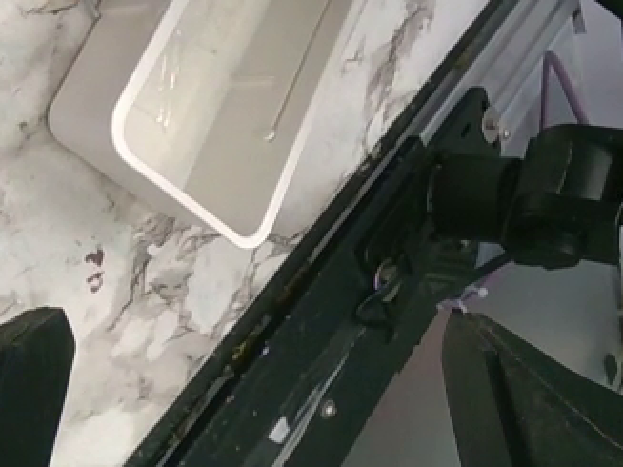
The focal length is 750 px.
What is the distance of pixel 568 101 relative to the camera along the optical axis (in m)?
0.751

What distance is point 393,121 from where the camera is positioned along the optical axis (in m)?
0.521

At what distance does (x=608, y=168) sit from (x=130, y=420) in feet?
1.035

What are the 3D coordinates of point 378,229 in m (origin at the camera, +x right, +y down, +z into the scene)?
(0.045, -0.003, 0.506)

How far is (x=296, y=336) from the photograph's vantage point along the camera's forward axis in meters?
0.461

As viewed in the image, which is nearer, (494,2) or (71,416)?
(71,416)

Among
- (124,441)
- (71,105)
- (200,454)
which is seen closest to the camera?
(71,105)

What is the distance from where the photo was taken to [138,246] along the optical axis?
14.09 inches

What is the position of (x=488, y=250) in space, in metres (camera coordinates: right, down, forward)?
(0.147, 0.014, 0.627)

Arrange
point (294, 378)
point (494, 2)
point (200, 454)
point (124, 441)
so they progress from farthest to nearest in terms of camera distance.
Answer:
point (494, 2) > point (294, 378) > point (200, 454) > point (124, 441)

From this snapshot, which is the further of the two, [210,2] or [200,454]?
[200,454]

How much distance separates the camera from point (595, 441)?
0.274ft

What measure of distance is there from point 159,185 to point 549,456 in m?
0.217

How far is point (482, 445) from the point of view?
12.5cm

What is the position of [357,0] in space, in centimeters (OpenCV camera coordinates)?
(2.3, -11.6, 37.3)

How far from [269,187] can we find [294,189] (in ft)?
0.336

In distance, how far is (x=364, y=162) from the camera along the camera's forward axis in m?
0.500

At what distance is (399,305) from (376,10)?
204 millimetres

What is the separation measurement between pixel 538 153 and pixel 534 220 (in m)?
0.046

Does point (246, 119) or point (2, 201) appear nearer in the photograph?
point (2, 201)

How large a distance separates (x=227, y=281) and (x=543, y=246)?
7.96 inches

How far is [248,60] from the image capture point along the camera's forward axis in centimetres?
39.3

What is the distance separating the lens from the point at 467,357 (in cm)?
13.7
